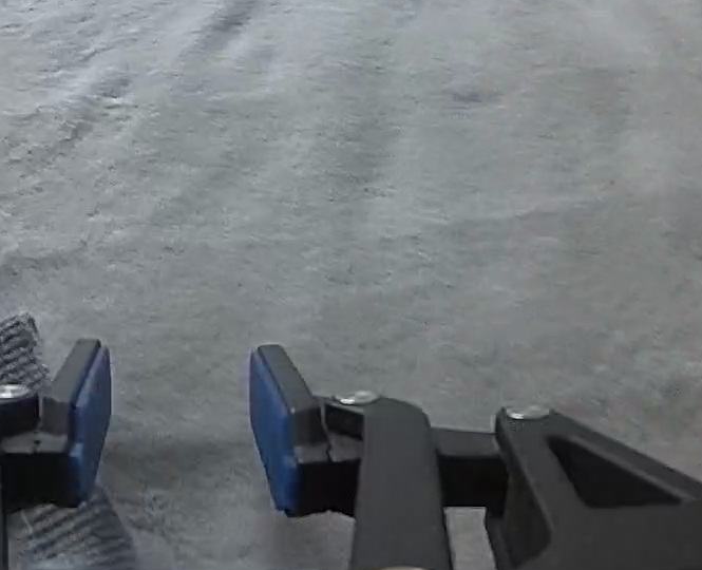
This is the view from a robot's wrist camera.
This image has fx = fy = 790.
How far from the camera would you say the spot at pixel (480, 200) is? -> 0.225m
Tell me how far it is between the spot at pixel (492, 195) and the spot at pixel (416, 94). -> 0.049m
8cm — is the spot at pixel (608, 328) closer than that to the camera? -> No
